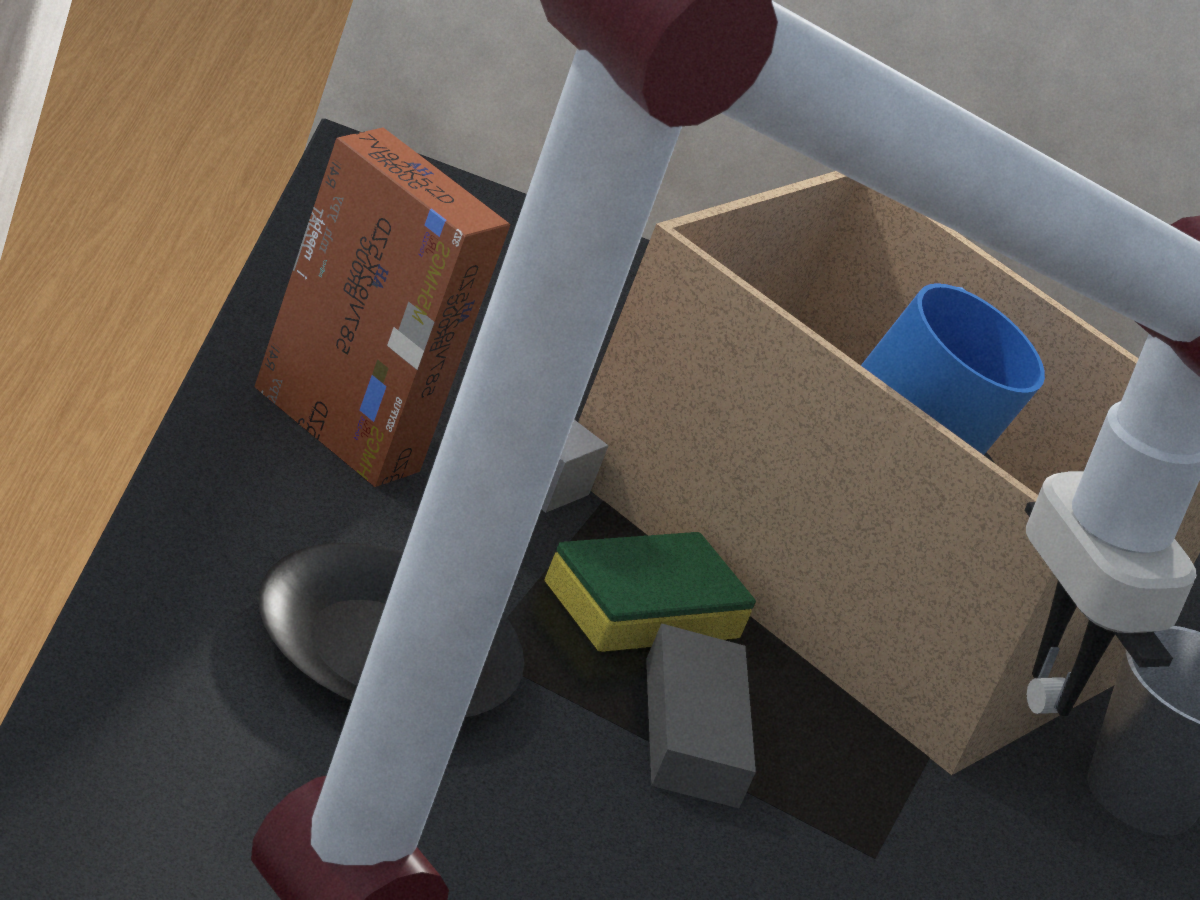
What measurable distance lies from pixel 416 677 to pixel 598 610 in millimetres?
478

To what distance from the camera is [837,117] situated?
1262mm

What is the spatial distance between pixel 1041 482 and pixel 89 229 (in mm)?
1724

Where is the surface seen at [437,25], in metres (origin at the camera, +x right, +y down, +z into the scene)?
(-0.109, -0.284, 2.244)

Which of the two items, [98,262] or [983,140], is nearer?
[983,140]

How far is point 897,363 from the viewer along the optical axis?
6.024ft

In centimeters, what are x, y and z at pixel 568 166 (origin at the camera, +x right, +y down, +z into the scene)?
(-1.1, -10.2, 121.2)

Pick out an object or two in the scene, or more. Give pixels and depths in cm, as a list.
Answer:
- cap (1044,694): 169.1 cm
- mug (959,363): 181.2 cm

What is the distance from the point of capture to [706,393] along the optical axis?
1872 millimetres

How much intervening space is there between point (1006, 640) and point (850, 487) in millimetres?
121

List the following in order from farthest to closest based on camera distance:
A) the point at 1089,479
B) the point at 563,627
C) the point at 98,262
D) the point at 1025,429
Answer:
the point at 98,262 > the point at 1025,429 > the point at 563,627 > the point at 1089,479

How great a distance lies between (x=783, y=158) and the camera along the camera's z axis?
2.255 m

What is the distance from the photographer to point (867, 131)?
1279mm

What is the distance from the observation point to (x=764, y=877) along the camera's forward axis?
169.7 cm

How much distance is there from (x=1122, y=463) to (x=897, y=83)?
36.3cm

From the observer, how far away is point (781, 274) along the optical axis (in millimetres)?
2008

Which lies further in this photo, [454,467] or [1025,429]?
[1025,429]

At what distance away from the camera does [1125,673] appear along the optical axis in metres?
1.817
